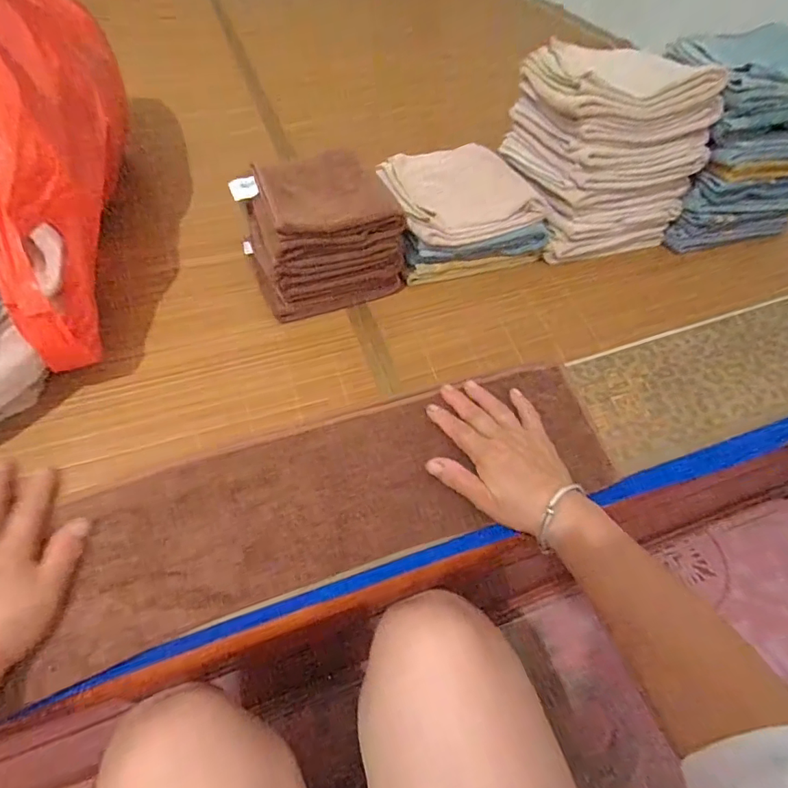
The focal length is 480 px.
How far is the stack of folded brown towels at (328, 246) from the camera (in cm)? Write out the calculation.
Edge pixels: (244, 252), (404, 215)
Real span ≈ 18.7 cm
Span in the image = √((404 - 244)² + (252 - 215)²) = 164 px
Distance from the camera = focal length · real span / span in the image = 480 · 18.7 / 164 = 54.7 cm
